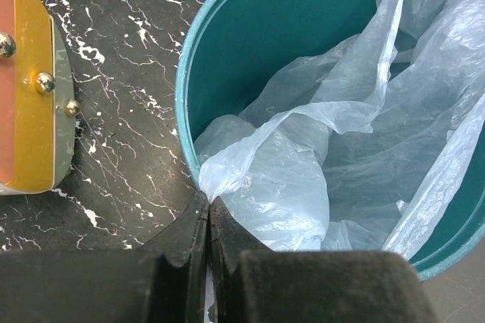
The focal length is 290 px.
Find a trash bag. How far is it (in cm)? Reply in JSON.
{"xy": [314, 164], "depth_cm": 20.8}
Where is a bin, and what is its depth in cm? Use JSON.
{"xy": [248, 35], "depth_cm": 26.7}
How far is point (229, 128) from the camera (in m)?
0.376
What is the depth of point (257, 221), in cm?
16.9
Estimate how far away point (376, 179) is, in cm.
24.5
